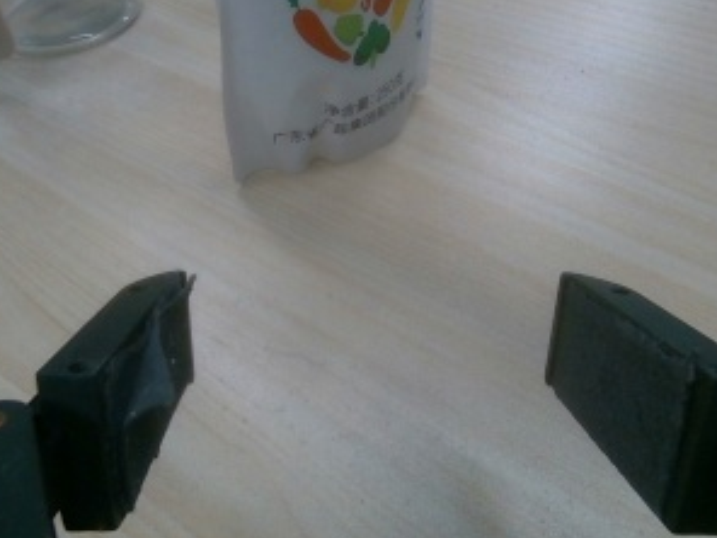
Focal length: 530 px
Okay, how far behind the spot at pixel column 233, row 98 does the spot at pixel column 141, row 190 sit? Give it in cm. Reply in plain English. By about 2.9cm.
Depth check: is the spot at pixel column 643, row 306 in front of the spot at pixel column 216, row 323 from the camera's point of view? yes
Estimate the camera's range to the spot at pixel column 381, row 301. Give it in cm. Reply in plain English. Roughly 16.1cm.
